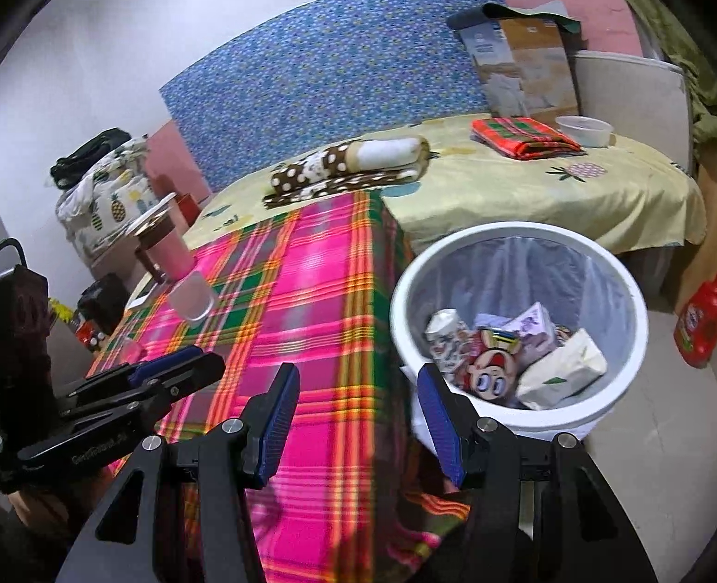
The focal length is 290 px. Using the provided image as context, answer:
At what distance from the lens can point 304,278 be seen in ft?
1.120

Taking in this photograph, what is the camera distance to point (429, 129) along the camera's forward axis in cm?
108.7

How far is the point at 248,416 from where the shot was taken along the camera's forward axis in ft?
0.258

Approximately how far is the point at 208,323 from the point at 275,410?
1.016 ft

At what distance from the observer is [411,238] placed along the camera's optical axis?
55.7cm

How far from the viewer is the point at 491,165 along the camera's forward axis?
2.064 ft

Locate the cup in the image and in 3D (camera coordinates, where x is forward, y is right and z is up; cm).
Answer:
(193,296), at (33.7, -22.1, -0.5)

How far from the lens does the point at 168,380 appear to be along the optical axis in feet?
0.413

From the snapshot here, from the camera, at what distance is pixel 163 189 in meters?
1.424

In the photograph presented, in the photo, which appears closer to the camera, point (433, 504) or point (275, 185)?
point (433, 504)

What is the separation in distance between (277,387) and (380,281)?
22.2cm

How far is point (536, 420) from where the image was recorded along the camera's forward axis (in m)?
0.134

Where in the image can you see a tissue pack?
(564, 370)

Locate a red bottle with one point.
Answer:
[701, 317]

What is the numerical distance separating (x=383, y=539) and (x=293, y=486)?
0.069 meters

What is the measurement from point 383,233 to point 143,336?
16.93 inches

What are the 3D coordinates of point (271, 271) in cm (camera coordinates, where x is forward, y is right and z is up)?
(38.2, -12.0, 2.8)

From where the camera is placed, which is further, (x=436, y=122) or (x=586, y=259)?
(x=436, y=122)

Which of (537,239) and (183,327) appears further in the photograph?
(183,327)

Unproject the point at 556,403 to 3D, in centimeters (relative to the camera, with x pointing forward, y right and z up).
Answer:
(19.7, 17.9, -9.8)
